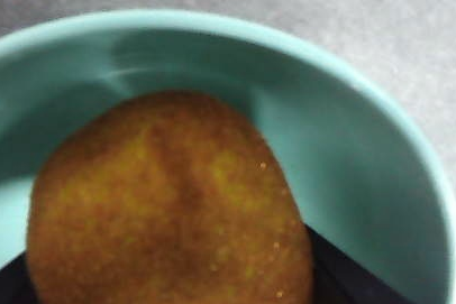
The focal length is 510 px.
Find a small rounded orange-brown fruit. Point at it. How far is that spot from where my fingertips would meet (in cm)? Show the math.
Where the fingertips would meet: pixel (186, 239), depth ≈ 12.3 cm
Small rounded orange-brown fruit: pixel (170, 254), depth ≈ 8.1 cm
Forward = object depth - fingertip depth = 8.1 - 12.3 = -4.2 cm
Right of the fingertips ≈ -0.3 cm
Down from the fingertips ≈ -0.8 cm
Straight-line distance = √(forward² + right² + down²) = √((-4.2)² + (-0.3)² + (-0.8)²) = 4.3 cm
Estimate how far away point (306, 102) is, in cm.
11.8
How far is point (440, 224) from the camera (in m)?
0.111
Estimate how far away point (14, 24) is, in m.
0.136
